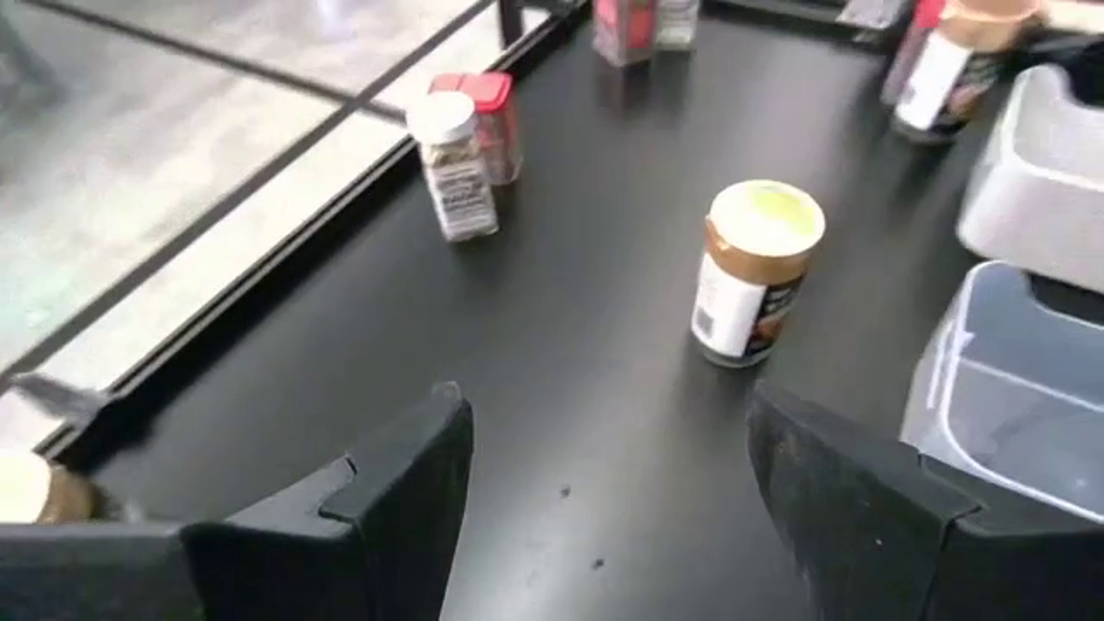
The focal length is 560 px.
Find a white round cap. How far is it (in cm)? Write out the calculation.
Pixel: (765, 214)
Endpoints: (711, 218), (823, 218)
Size in the image = 823 - 711 = 112 px
Real size ≈ 6.0 cm
Depth = focal length × real size / size in the image = 560 × 6.0 / 112 = 30.0 cm
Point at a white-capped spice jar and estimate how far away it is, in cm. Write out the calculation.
Pixel: (442, 112)
Endpoints: (436, 92), (466, 239)
Size in the image = √((466 - 436)² + (239 - 92)²) = 150 px
Real size ≈ 11.6 cm
Depth = focal length × real size / size in the image = 560 × 11.6 / 150 = 43.3 cm
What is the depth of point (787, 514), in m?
0.090
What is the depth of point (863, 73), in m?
0.588
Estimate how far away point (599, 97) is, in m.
0.593
